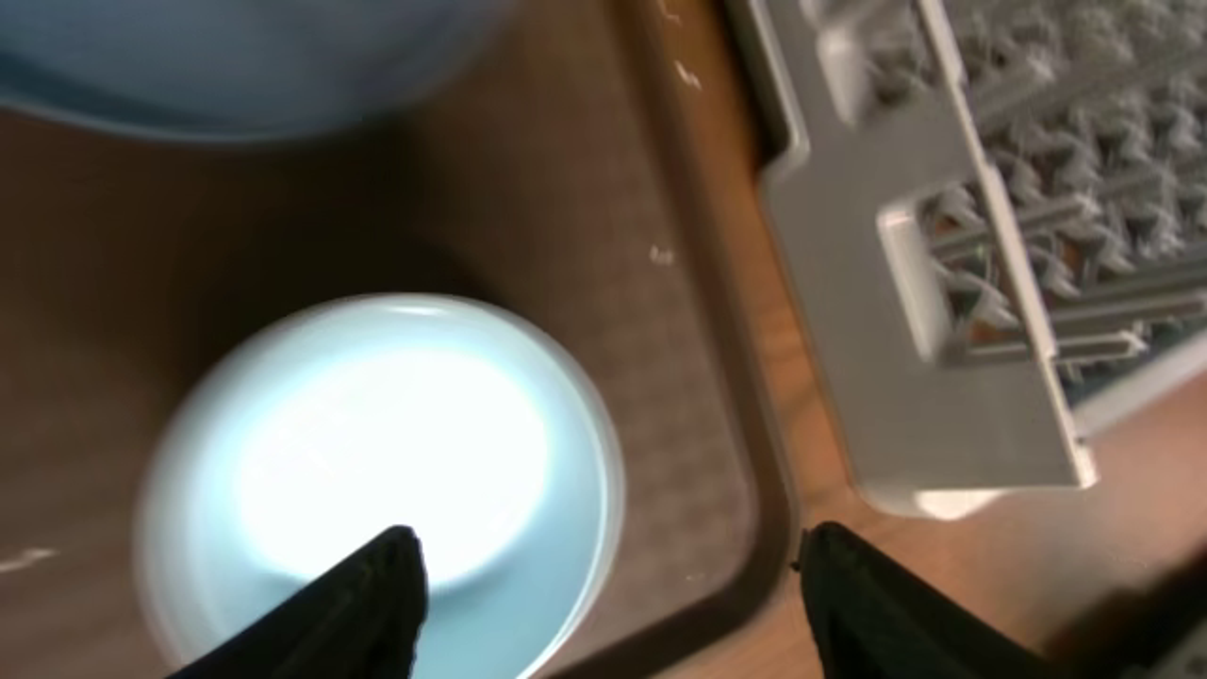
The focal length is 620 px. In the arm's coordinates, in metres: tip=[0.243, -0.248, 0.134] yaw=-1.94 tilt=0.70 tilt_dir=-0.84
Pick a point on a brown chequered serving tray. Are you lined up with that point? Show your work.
Brown chequered serving tray: pixel (496, 198)
Going straight down, the gripper lands at: (467, 487)
Gap right in the image ≈ 0.006 m
Gap up in the image ≈ 0.110 m
Image right, in the arm's axes = (cos(yaw), sin(yaw)) = (cos(-1.94), sin(-1.94)) = (-0.361, -0.933)
Image up, in the arm's axes = (-sin(yaw), cos(yaw)) = (0.933, -0.361)
Move = gap right × image right + gap up × image up = 0.006 × (-0.361, -0.933) + 0.110 × (0.933, -0.361) = (0.100, -0.045) m
Goal = tip + move = (0.243, -0.248) + (0.100, -0.045) = (0.343, -0.293) m
Distance to move = √(0.100² + (-0.045)²) = 0.110 m
Lined up (within 0.02 m)? 0.110 ≥ 0.02, so no
